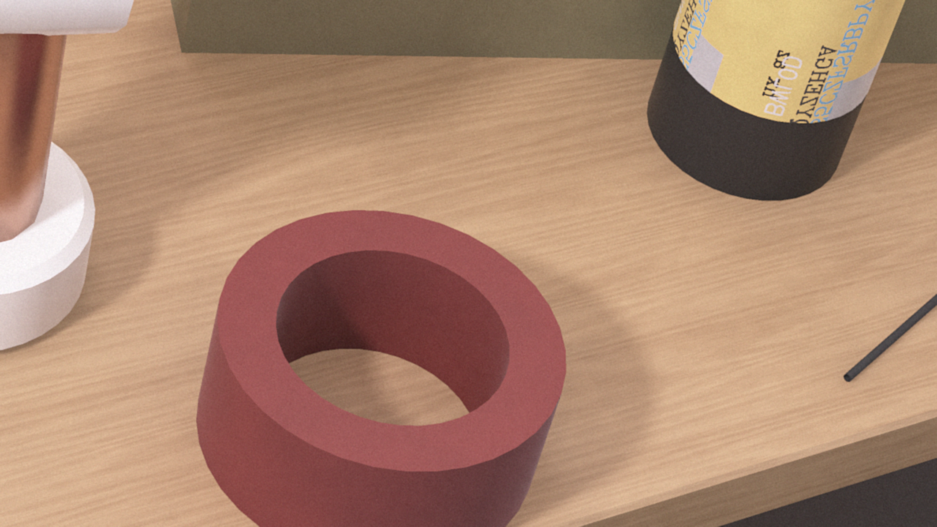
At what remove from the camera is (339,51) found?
1114 millimetres

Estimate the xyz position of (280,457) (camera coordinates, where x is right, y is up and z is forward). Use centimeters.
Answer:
(-5.8, -6.0, 92.3)

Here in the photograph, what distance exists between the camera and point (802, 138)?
108.6cm

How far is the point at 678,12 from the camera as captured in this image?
1099 mm

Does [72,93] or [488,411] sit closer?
[488,411]

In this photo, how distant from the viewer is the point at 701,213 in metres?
1.09

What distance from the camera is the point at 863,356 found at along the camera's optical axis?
1.06 meters

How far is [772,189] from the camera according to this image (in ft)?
3.62

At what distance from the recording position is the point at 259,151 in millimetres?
1069

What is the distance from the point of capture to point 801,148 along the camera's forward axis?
109.0 centimetres

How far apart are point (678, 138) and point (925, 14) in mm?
128

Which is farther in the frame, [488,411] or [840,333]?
[840,333]

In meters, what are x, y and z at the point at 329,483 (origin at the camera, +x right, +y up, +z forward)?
(-0.043, -0.068, 0.920)

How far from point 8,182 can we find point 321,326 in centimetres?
11.9

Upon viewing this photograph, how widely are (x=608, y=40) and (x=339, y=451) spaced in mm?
283

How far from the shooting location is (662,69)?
1.11m

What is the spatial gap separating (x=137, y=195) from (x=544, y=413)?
18.5 cm

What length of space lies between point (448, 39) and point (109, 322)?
197mm

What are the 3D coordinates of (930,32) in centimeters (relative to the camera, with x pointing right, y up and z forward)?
(18.2, 9.1, 117.1)

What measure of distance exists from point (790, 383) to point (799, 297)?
0.04m
